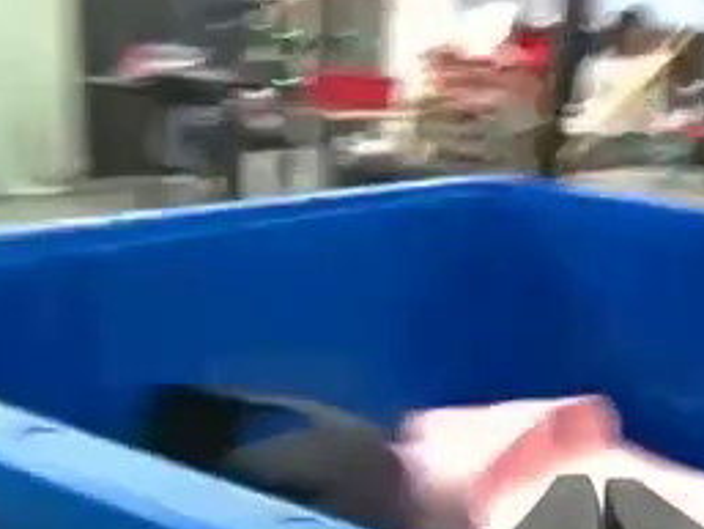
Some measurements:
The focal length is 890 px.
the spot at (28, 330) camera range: 0.41m
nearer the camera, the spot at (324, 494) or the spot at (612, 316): the spot at (324, 494)
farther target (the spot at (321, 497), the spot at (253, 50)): the spot at (253, 50)
